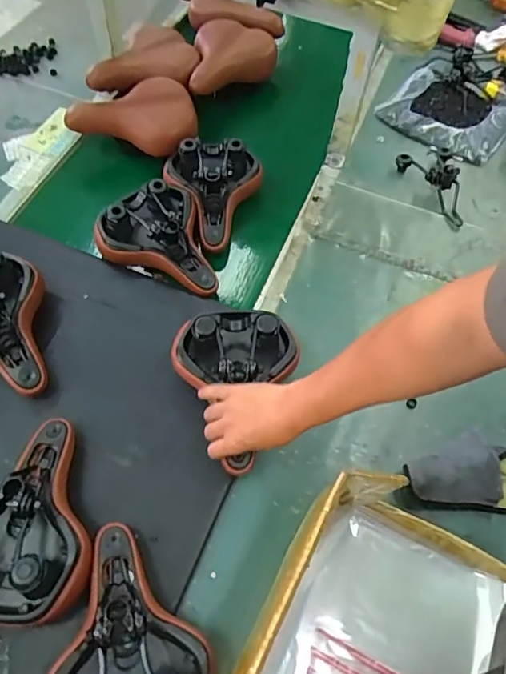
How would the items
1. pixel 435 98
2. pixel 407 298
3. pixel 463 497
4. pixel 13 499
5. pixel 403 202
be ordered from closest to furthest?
pixel 13 499
pixel 463 497
pixel 407 298
pixel 403 202
pixel 435 98

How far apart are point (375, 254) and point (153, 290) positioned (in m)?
0.42

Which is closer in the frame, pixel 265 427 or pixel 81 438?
pixel 265 427

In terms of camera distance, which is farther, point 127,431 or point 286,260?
point 286,260

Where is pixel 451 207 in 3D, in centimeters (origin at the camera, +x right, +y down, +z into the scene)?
(39.4, -25.7, 99.9)

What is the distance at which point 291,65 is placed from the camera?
1313 millimetres

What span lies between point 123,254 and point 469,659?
30.38 inches

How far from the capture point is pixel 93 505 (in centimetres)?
69.2

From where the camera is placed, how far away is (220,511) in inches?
28.35

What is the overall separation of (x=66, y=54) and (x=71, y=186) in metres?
0.36

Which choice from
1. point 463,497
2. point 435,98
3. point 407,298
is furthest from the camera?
point 435,98

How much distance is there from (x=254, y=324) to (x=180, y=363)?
4.84 inches

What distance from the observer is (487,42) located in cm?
124.6

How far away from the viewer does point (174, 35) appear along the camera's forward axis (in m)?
1.12

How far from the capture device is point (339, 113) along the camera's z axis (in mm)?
1000

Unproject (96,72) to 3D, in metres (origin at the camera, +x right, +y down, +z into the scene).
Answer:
(-0.332, -0.562, 1.068)

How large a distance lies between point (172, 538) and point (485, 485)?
0.45 m

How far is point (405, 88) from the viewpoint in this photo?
117.2 centimetres

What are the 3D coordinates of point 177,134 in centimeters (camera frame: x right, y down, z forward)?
(-15.3, -40.8, 101.4)

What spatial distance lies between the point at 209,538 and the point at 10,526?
260 mm

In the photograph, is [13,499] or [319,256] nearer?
[13,499]

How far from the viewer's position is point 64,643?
2.072ft

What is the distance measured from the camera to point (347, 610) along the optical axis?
2.056 feet
